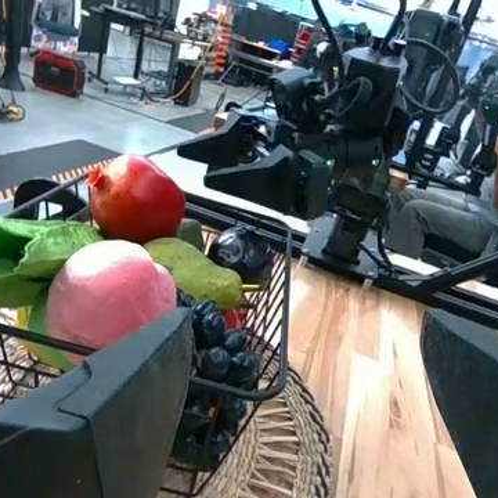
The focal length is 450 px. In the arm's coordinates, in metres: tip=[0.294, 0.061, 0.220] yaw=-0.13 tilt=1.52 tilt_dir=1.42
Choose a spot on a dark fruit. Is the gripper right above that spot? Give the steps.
Dark fruit: at (215, 358)
Where the gripper would land: below the image
Error right in the image ≈ -0.018 m
Error up in the image ≈ 0.129 m
Image right, in the arm's axes = (cos(yaw), sin(yaw)) = (cos(-0.13), sin(-0.13)) = (0.992, -0.130)
Image up, in the arm's axes = (-sin(yaw), cos(yaw)) = (0.130, 0.992)
Move = error right × image right + error up × image up = -0.018 × (0.992, -0.130) + 0.129 × (0.130, 0.992) = (-0.001, 0.130) m
Goal = tip + move = (0.294, 0.061) + (-0.001, 0.130) = (0.293, 0.191) m
Distance to move = √((-0.001)² + 0.130²) = 0.130 m
Lined up (within 0.02 m)? 0.130 ≥ 0.02, so no
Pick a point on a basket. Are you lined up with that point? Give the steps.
Basket: at (199, 448)
Where the gripper would land: below the image
Error right in the image ≈ -0.012 m
Error up in the image ≈ 0.118 m
Image right, in the arm's axes = (cos(yaw), sin(yaw)) = (cos(-0.13), sin(-0.13)) = (0.992, -0.130)
Image up, in the arm's axes = (-sin(yaw), cos(yaw)) = (0.130, 0.992)
Move = error right × image right + error up × image up = -0.012 × (0.992, -0.130) + 0.118 × (0.130, 0.992) = (0.003, 0.119) m
Goal = tip + move = (0.294, 0.061) + (0.003, 0.119) = (0.297, 0.180) m
Distance to move = √(0.003² + 0.119²) = 0.119 m
Lined up (within 0.02 m)? 0.119 ≥ 0.02, so no
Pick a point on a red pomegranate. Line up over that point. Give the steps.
Red pomegranate: at (139, 202)
Where the gripper would land: below the image
Error right in the image ≈ -0.108 m
Error up in the image ≈ 0.271 m
Image right, in the arm's axes = (cos(yaw), sin(yaw)) = (cos(-0.13), sin(-0.13)) = (0.992, -0.130)
Image up, in the arm's axes = (-sin(yaw), cos(yaw)) = (0.130, 0.992)
Move = error right × image right + error up × image up = -0.108 × (0.992, -0.130) + 0.271 × (0.130, 0.992) = (-0.072, 0.283) m
Goal = tip + move = (0.294, 0.061) + (-0.072, 0.283) = (0.222, 0.344) m
Distance to move = √((-0.072)² + 0.283²) = 0.292 m
Lined up before the move (within 0.02 m)? 0.292 ≥ 0.02, so no
